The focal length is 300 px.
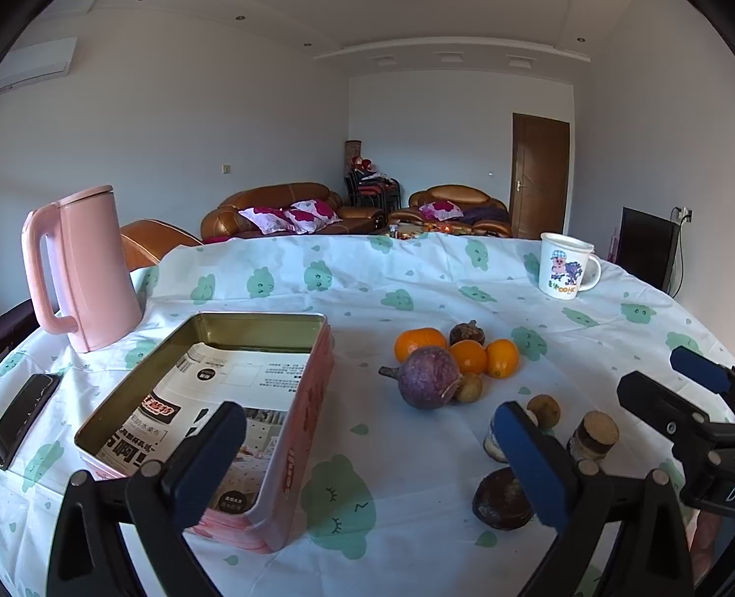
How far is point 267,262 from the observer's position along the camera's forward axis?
0.475 meters

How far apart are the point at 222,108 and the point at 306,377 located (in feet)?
10.592

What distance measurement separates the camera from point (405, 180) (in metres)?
4.421

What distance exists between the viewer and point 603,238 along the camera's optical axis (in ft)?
8.778

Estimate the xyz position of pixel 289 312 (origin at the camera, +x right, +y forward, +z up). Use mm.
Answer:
(-103, 386, -18)

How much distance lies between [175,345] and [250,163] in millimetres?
3217

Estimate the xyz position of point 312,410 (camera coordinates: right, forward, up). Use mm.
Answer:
(-39, 197, -78)

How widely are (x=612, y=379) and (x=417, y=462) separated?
23.8cm

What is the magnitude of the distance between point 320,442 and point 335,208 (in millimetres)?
3776

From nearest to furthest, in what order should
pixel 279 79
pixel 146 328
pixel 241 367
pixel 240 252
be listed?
pixel 241 367 < pixel 146 328 < pixel 240 252 < pixel 279 79

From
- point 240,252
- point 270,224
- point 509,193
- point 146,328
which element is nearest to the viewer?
point 146,328

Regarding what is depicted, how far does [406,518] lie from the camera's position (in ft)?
0.445

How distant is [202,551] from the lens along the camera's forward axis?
103 mm

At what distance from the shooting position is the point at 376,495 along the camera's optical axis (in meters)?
0.151

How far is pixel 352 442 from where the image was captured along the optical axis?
0.191 meters

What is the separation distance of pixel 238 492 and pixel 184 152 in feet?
9.490

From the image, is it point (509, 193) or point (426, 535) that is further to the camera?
point (509, 193)

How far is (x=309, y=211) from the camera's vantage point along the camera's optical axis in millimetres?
3037

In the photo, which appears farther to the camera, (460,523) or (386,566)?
(460,523)

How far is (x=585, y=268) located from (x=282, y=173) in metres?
3.556

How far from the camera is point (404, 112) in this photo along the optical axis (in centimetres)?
402.4

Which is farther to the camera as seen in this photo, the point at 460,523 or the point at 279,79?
the point at 279,79

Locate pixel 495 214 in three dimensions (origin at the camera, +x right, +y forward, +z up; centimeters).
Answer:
(163.6, 351.2, 109.5)
